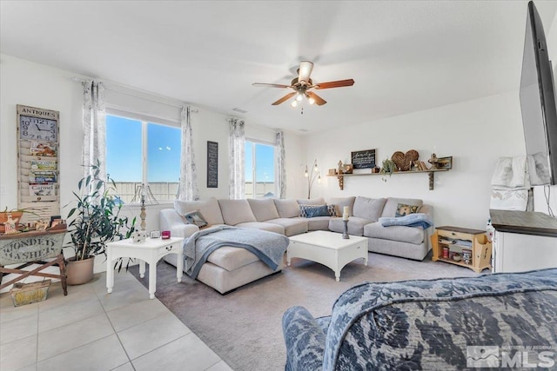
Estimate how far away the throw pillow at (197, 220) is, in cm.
354.7
